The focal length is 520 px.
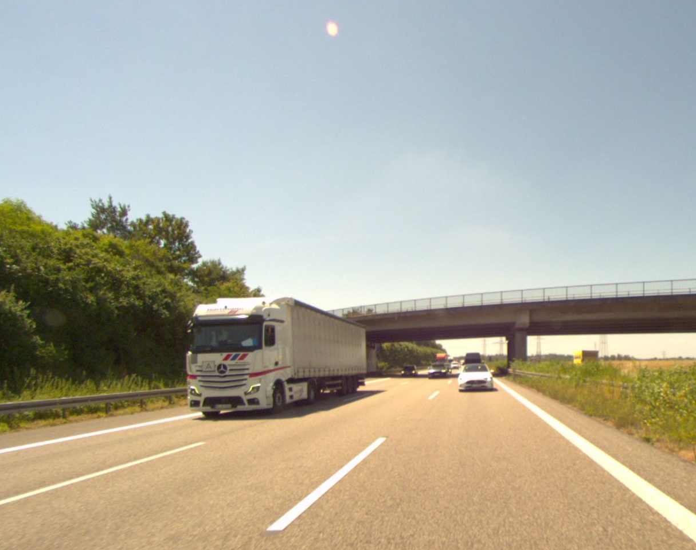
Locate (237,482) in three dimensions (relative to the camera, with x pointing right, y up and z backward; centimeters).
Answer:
(-154, -302, -775)

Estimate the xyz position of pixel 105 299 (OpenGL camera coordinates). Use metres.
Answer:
(-10.95, -1.44, -28.27)

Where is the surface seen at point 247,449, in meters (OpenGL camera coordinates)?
(-1.96, -3.57, -10.93)

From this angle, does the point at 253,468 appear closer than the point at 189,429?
Yes

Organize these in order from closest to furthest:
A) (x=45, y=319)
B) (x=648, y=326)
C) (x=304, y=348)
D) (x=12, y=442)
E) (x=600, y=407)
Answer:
(x=600, y=407) → (x=12, y=442) → (x=304, y=348) → (x=45, y=319) → (x=648, y=326)

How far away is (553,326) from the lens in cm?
5139

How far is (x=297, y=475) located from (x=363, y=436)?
156 inches

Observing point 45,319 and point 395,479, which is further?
point 45,319

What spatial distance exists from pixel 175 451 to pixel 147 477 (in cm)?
277

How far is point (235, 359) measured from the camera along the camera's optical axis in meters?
17.3

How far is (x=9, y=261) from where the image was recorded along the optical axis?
81.9 feet

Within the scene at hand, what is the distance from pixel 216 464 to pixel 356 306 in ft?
189

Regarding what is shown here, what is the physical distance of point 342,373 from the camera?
26.3 m

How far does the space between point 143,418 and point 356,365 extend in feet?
39.7

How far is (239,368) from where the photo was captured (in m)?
17.2

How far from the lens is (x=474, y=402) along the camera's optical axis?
764 inches

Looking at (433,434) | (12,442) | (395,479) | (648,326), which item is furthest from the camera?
(648,326)

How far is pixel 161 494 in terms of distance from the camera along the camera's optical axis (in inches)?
292

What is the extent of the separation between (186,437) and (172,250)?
3664 cm

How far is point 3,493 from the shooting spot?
8.31 meters

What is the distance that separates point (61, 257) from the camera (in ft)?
96.6

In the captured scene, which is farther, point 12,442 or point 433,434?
point 12,442

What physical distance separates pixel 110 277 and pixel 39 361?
7.18 meters
